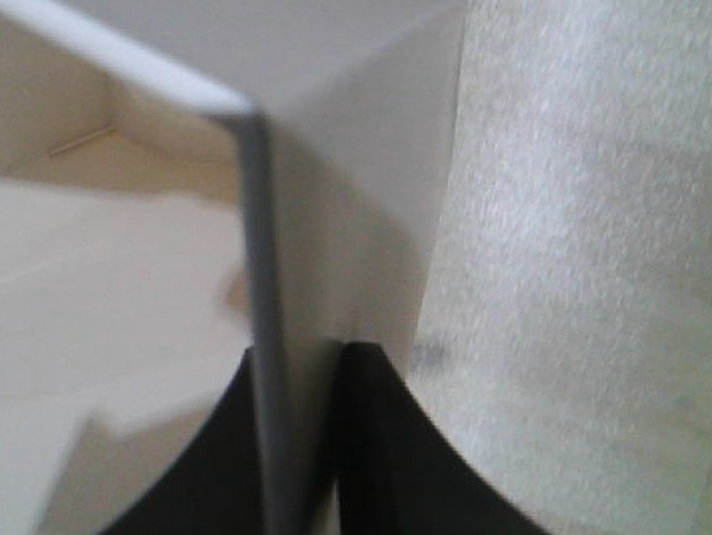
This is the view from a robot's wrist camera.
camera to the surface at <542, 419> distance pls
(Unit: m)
0.807
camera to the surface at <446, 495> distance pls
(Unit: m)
0.082
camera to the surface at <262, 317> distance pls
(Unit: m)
0.078
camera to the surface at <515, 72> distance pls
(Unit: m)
0.761
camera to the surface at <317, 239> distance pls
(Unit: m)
0.086
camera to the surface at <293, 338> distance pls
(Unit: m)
0.094
